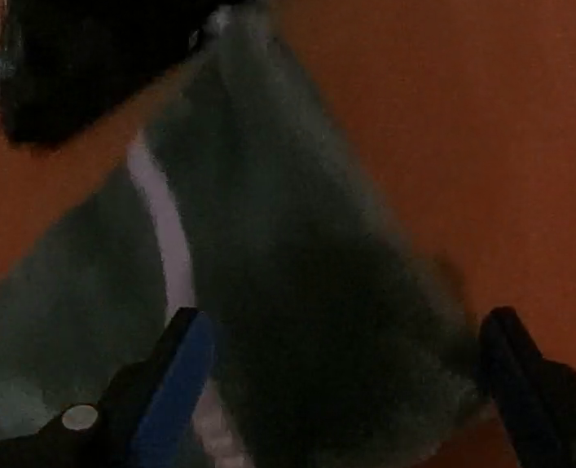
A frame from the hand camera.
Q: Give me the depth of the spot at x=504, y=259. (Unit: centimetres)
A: 13.7 centimetres
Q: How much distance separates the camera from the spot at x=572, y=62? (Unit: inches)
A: 5.7 inches
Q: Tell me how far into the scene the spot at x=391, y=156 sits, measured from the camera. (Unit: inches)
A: 6.7 inches
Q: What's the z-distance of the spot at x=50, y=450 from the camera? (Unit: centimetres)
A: 7.5 centimetres
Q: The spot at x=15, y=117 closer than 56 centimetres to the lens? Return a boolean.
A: True
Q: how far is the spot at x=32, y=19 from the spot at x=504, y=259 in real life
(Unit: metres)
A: 0.281 metres
